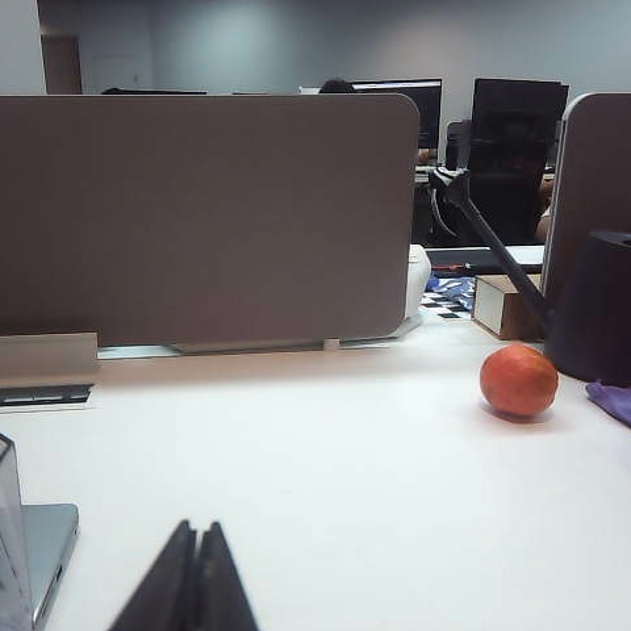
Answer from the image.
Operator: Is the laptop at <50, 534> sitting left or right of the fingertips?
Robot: The answer is left.
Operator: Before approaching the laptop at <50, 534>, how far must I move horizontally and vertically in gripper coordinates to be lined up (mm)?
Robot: Go 144 millimeters left and 279 millimeters down.
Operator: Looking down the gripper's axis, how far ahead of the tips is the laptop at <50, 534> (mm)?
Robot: Something like 220 millimeters.
